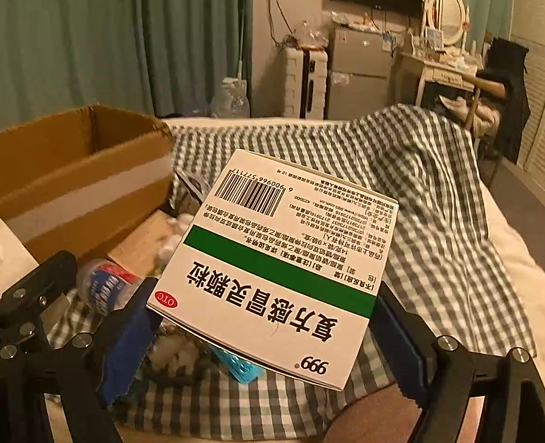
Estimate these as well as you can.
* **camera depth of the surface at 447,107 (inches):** 53.6
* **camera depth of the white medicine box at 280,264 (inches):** 3.9
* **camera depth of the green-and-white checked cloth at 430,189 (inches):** 14.8
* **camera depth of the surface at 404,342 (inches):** 3.0
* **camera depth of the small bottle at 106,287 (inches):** 10.0
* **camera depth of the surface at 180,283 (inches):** 3.8
